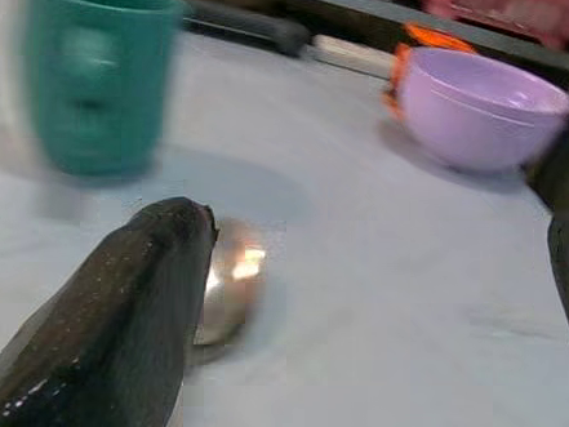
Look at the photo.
Prompt: Give the 3D distance separating pixel (192, 228) and pixel (110, 247). (Unit: millimetres) Return JSON.
Response: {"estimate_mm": 16}

Prompt: At what distance from the camera does the spoon bowl near (226, 289) appear (millimetres)? Return JSON.
Response: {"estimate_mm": 203}

Prompt: Find the depth of pixel (441, 138). (Unit: millimetres) Return JSON.
Response: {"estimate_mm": 410}

Prompt: For this image, determine the depth of pixel (192, 228). (Unit: millimetres) Return JSON.
Response: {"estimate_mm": 89}

Prompt: For pixel (444, 63) and pixel (110, 247), which is farther from the camera? Return JSON.
Response: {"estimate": "pixel (444, 63)"}

Prompt: What's the distance from my viewpoint to pixel (146, 254) (millimetres)? Return JSON.
Response: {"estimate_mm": 73}

Prompt: How far is pixel (324, 38) from where the picture was taken (millimetres)? Return JSON.
Response: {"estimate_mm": 647}

